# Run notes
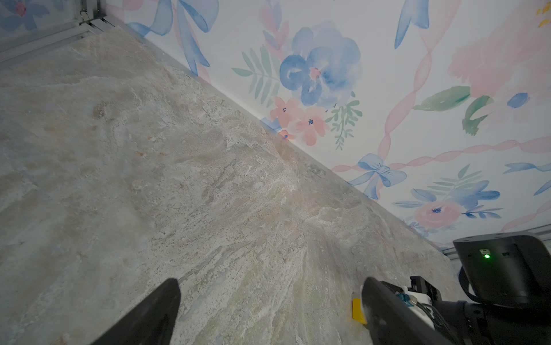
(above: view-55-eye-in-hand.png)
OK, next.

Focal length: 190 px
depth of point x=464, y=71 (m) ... 0.345
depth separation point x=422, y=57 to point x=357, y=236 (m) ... 0.098
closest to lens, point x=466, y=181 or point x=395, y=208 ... point x=466, y=181
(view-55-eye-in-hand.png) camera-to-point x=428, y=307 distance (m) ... 0.252
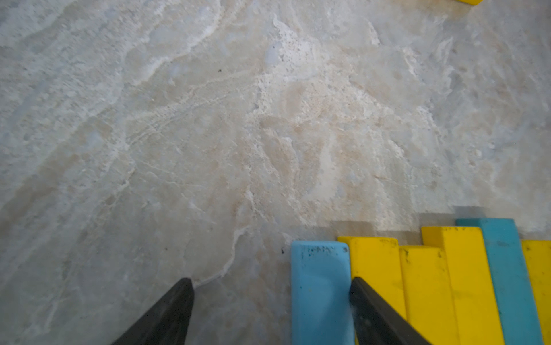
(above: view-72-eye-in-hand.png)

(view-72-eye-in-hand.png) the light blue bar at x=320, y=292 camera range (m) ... 0.097
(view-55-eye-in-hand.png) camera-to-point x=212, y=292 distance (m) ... 0.226
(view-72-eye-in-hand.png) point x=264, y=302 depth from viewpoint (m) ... 0.104
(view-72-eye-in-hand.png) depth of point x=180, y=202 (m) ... 0.107
